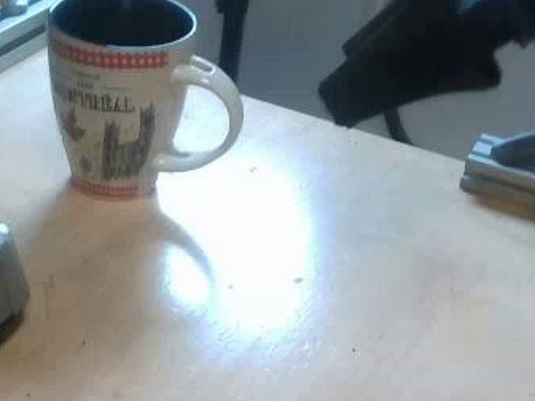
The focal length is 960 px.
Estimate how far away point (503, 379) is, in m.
0.47
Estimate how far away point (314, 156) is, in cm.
62.2
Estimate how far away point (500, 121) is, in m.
0.99
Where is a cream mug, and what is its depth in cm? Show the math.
Position in the image: (123, 61)
Opposite edges: (54, 107), (218, 67)
Size in the image = sqrt((218 - 54)^2 + (107 - 67)^2) = 169 px
True size ≈ 9.4 cm
Distance from the camera = focal length * true size / size in the image = 960 * 9.4 / 169 = 53.4 cm
